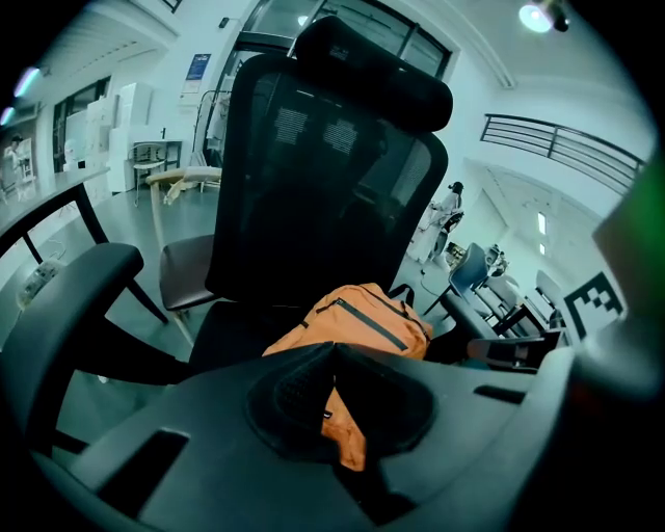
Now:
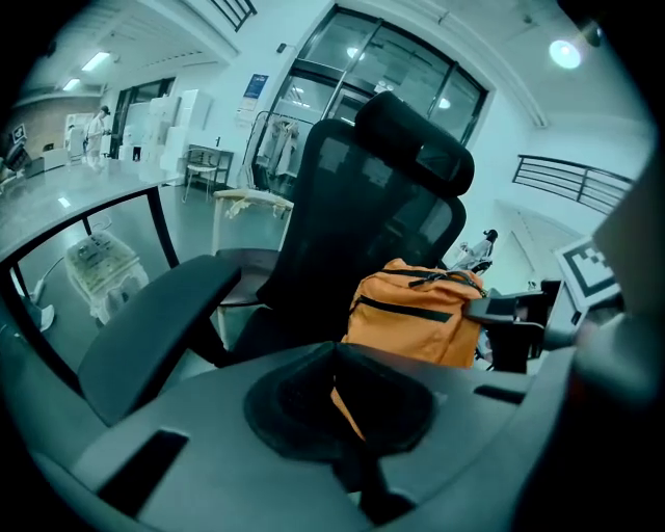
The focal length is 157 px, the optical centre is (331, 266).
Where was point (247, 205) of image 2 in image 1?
[189, 186]
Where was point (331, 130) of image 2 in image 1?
[266, 66]
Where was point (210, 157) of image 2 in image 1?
[157, 151]
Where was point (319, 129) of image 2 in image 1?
[250, 67]
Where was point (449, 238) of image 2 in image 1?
[429, 186]
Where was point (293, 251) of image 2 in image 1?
[234, 223]
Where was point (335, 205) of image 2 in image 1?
[279, 153]
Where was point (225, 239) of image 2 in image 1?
[171, 231]
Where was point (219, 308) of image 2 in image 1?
[170, 310]
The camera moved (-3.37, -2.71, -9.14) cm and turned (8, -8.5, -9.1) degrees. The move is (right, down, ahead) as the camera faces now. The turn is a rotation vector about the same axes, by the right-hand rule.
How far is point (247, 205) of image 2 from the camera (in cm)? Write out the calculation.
Same point in image 1: (189, 186)
Lens distortion: too large to triangulate
Estimated depth: about 63.9 cm
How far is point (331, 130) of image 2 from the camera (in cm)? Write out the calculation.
Same point in image 1: (266, 66)
Lens distortion: too large to triangulate
Estimated depth: about 30.9 cm
